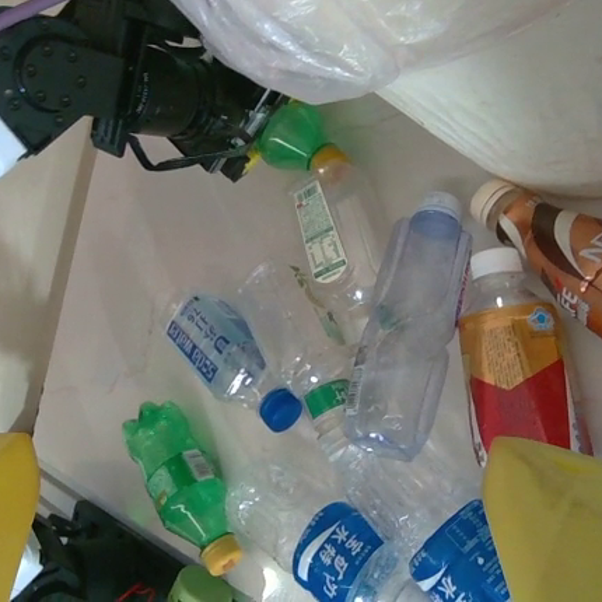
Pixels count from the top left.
**Question:** Where does the yellow cap @ (223, 553) sit relative to the end effector, in its frame, along all three axes, in millimetres?
**Answer:** left 28, then down 335, then forward 222

**Question:** how much distance between gripper fingers and the bottle @ (186, 486)
Report lengths in millimetres.
**Answer:** 405

